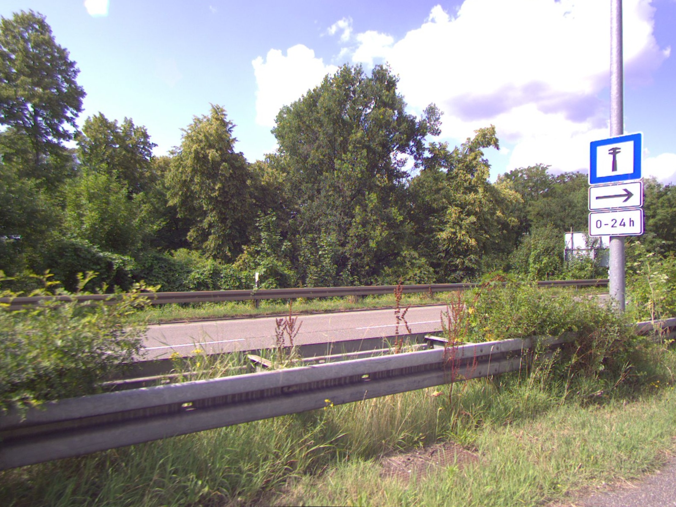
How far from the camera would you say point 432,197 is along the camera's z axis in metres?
32.5

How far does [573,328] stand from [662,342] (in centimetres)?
233

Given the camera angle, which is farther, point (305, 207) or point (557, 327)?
point (305, 207)

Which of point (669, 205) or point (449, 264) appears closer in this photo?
point (449, 264)

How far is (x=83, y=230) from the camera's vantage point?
1452 centimetres

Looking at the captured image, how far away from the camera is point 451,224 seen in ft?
98.5

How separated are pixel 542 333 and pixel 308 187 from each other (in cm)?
3153

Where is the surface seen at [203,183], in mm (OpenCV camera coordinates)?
(-9014, -4497, 27381)

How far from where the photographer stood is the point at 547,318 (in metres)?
4.37

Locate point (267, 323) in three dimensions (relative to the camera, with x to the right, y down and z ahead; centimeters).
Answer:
(-186, 175, 1078)

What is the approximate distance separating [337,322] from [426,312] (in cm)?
367

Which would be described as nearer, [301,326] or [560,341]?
[560,341]

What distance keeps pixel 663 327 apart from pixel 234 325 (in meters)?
8.34

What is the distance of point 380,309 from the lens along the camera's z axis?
553 inches

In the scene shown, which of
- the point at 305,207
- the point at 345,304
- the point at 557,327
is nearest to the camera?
the point at 557,327

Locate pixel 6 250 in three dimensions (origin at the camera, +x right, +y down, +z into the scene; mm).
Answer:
(-10015, -84, 12089)

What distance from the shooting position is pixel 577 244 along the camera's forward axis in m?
29.0

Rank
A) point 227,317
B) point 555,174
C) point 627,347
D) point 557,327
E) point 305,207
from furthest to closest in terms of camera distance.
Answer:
point 555,174
point 305,207
point 227,317
point 627,347
point 557,327

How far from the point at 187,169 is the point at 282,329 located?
66.7 feet

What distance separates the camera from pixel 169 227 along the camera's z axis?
3292 centimetres

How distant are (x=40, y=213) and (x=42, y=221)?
29 cm

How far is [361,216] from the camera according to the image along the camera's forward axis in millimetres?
29159

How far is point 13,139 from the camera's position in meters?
26.8
